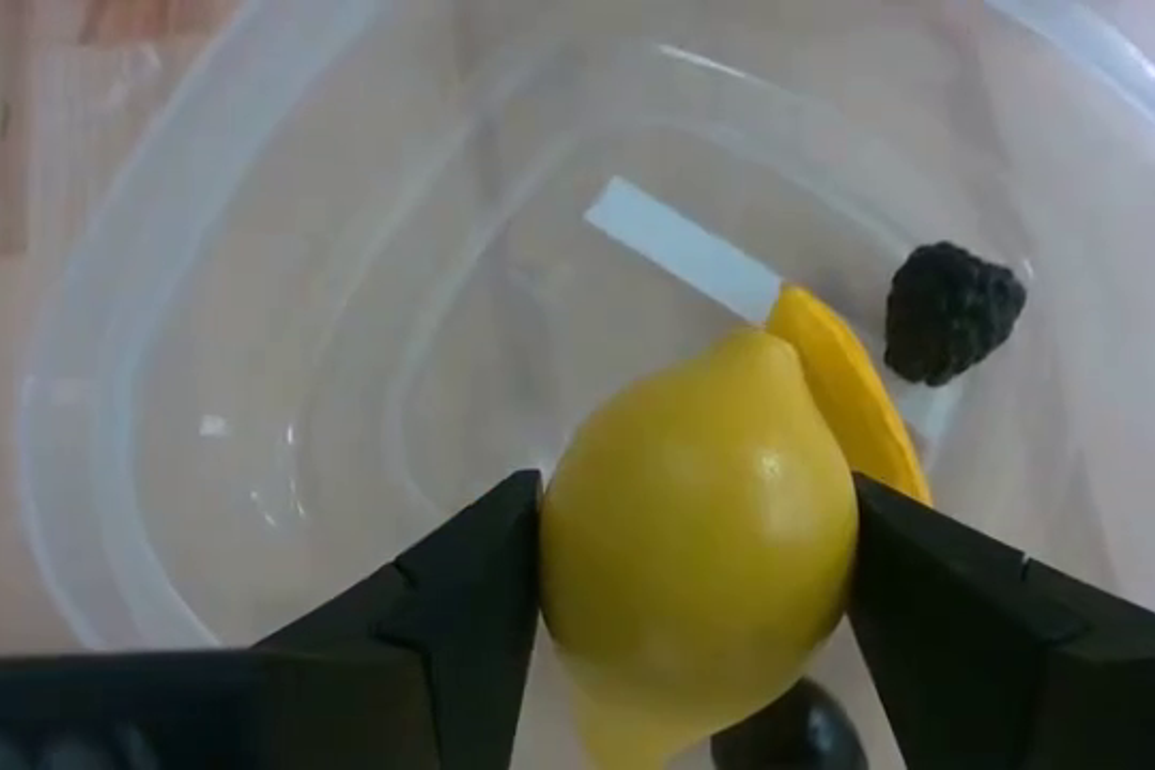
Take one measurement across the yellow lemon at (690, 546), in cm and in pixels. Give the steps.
Real size ≈ 4.4 cm
Opposite edges: (615, 395), (768, 701)
Size in pixels = √((768 − 615)² + (701 − 395)²) = 342 px
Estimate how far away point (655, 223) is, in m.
0.152
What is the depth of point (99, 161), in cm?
15.5
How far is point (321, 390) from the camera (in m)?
0.145
